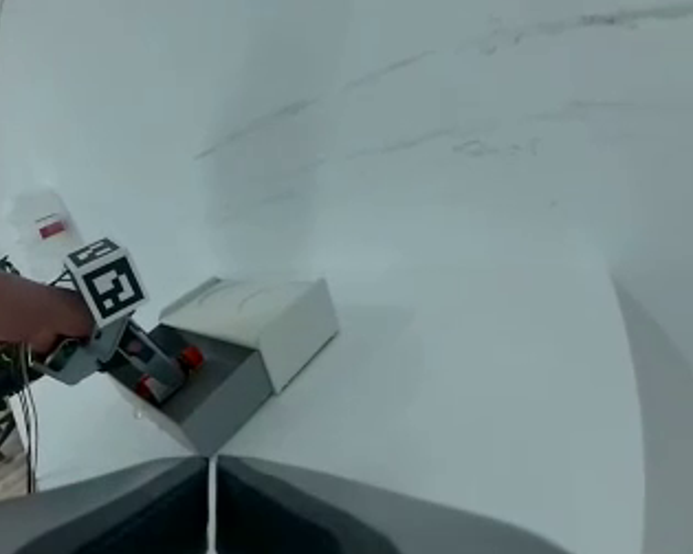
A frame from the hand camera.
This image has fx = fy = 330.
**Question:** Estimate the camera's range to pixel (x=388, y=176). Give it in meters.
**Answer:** I'd estimate 0.518m.

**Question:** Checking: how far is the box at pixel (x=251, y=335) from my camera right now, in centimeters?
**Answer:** 32.9cm, roughly.

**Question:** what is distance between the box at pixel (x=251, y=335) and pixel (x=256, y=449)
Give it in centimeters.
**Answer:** 11.3cm

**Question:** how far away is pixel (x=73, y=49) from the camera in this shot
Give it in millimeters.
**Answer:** Its depth is about 608mm.

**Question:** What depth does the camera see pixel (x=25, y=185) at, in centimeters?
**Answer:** The depth is 112.8cm.

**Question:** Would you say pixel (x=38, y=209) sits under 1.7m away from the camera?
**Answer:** Yes.

